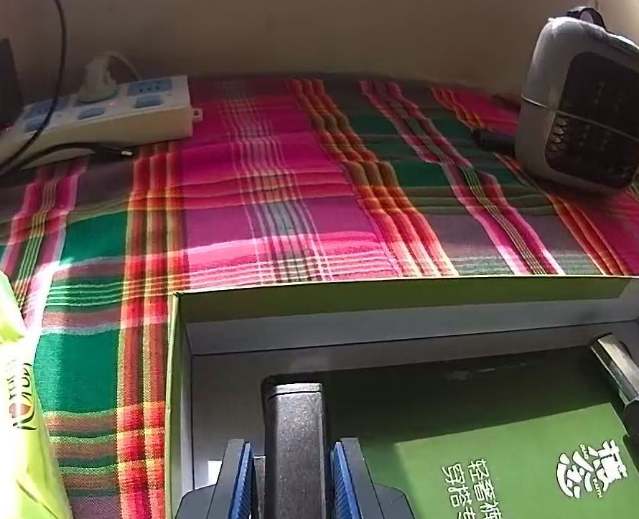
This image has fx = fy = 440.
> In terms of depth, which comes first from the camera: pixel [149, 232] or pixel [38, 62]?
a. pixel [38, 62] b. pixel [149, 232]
b
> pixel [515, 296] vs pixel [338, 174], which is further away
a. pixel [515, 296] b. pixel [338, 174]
b
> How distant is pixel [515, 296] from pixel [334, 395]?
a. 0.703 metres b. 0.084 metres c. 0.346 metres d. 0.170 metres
b
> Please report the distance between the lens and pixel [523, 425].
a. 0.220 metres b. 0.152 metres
b
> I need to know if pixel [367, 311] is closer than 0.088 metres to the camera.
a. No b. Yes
a
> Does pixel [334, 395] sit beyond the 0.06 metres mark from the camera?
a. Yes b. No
a
